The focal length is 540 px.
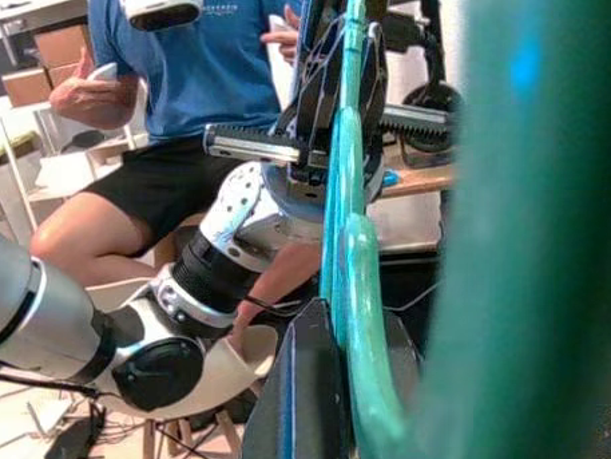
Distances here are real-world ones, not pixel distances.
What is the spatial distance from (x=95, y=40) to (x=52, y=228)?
1.403ft

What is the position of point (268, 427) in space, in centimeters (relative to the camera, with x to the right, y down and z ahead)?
(-0.5, 2.8, 7.4)

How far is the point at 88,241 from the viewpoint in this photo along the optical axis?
37.62 inches

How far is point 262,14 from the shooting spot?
42.78 inches

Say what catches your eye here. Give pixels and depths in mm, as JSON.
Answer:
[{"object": "seated person", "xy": [205, 54], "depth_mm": 1071}]

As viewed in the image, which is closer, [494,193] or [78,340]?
[494,193]

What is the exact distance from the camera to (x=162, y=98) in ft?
3.608

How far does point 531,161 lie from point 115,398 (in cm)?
40.4

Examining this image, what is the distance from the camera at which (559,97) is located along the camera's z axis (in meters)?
0.064

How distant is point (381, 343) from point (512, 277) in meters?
0.021

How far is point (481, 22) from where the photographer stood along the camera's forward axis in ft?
0.225

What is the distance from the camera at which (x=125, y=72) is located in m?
1.133

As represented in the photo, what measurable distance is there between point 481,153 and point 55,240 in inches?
38.73

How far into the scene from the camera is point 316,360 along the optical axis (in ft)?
0.261

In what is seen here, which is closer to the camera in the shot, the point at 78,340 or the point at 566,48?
the point at 566,48

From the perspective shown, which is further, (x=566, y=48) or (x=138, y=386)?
(x=138, y=386)

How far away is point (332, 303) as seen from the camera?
10.7cm

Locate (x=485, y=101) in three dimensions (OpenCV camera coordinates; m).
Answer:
(0.023, -0.016, 0.068)
